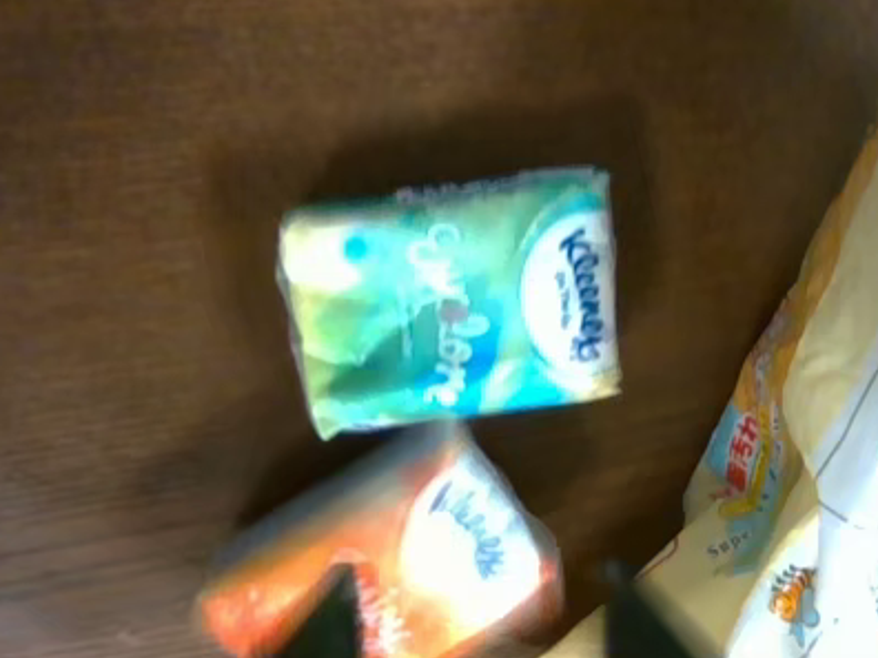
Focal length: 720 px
For the jaws to point directly at the teal packet @ (x=444, y=278), the camera frame direction is up.
I need to move sideways to line up with the teal packet @ (x=444, y=278), and the move is 0.9 cm left.
To be level with the teal packet @ (x=444, y=278), the gripper must still advance 8.0 cm.
